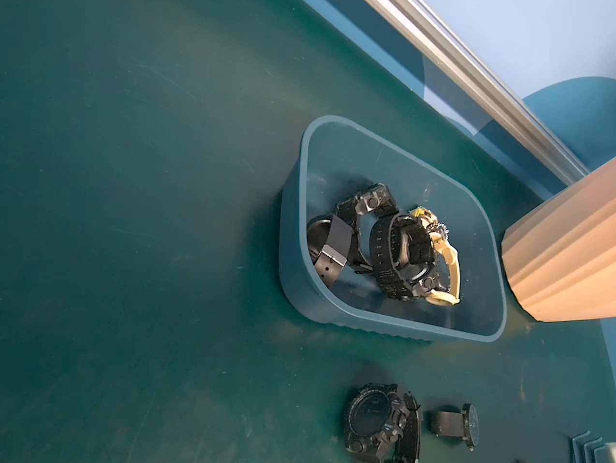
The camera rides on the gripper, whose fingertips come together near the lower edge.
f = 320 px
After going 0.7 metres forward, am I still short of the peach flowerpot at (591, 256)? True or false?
false
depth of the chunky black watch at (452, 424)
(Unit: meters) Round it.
approx. 0.31 metres
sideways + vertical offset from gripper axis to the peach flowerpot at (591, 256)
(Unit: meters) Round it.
right 0.29 metres, then down 0.07 metres
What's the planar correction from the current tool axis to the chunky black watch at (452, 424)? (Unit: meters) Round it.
right 0.10 metres, then down 0.17 metres
